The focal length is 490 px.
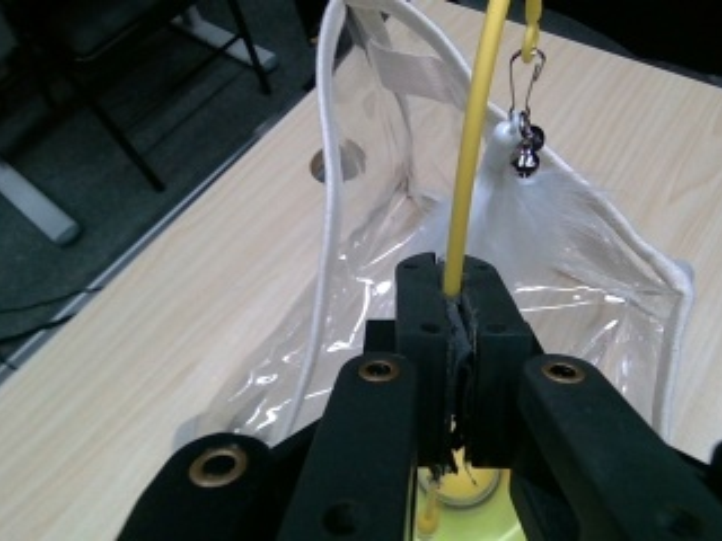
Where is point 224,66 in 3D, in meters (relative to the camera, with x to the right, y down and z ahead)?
(-0.425, -0.642, 1.573)

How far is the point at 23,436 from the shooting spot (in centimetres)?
36.8

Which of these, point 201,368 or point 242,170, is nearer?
point 201,368

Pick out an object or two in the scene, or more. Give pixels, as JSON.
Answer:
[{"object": "thin yellow rod", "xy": [472, 145]}, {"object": "white feather", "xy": [569, 222]}]

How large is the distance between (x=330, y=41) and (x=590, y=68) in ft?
1.145

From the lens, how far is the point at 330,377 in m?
0.345

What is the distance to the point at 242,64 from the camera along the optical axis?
1568 millimetres

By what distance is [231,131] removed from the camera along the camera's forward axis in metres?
1.427

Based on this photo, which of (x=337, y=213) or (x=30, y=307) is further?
(x=30, y=307)

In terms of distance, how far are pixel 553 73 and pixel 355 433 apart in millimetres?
484

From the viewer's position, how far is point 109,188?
139.8 cm

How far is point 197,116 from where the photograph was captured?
4.858 feet

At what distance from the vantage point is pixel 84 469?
34.8 cm

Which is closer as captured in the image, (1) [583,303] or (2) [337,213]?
(2) [337,213]

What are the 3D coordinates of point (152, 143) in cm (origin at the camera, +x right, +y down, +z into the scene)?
(-59.6, -36.7, 145.5)

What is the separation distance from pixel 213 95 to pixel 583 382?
161.6 cm

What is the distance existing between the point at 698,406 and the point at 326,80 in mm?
296

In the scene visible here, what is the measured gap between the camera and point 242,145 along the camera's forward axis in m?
1.393
